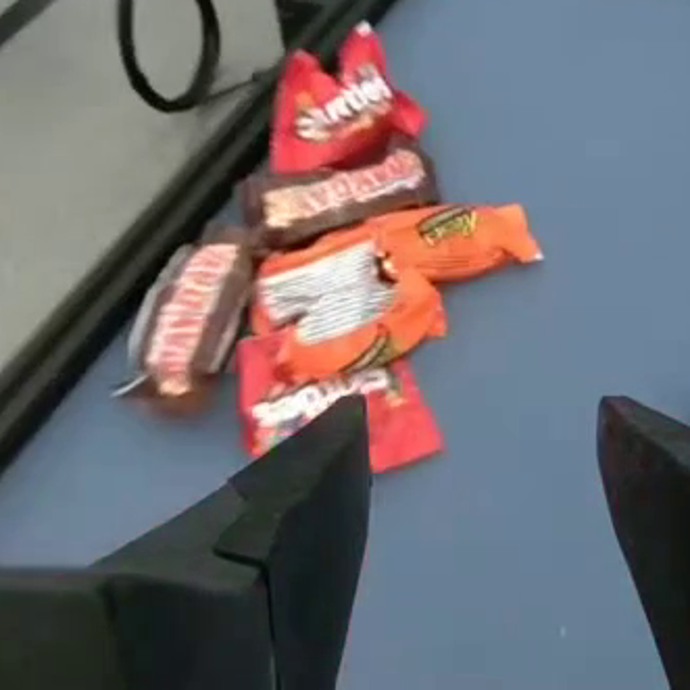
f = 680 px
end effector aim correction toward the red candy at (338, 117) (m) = left 0.05 and up 0.04
